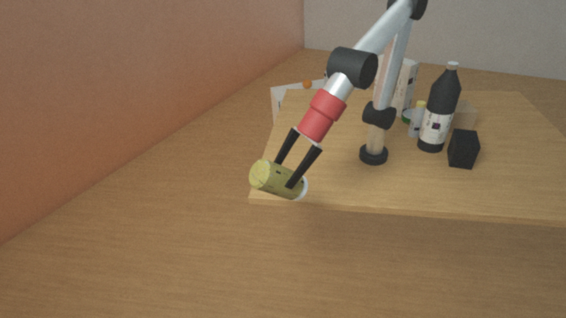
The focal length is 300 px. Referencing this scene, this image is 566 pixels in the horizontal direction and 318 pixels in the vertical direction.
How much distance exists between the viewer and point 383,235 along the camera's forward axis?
191.6 centimetres

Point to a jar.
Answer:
[276,180]

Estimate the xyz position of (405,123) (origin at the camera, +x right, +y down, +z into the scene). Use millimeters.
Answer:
(504, -144, 1246)

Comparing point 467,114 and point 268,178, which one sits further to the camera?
point 467,114

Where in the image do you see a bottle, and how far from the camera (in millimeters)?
(417,119), 1119 millimeters

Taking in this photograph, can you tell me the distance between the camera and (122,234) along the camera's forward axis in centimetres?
206.0

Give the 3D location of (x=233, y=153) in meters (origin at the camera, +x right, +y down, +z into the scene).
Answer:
(-0.443, -0.048, 2.719)

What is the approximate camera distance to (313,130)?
0.642 meters

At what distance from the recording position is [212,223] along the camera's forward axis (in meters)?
2.084

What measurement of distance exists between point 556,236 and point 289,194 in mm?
2033

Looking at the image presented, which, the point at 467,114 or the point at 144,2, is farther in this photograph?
the point at 144,2

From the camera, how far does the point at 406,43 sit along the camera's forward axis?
0.854 m

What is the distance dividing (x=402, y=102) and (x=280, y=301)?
1.178 meters

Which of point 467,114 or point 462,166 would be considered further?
point 467,114

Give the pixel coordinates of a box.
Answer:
[463,149]

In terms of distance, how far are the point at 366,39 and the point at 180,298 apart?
5.323 feet

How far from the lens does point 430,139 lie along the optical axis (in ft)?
3.462

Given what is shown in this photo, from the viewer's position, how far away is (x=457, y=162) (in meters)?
1.000

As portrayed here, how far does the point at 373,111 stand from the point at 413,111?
0.261 meters

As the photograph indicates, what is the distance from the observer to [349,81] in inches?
24.56
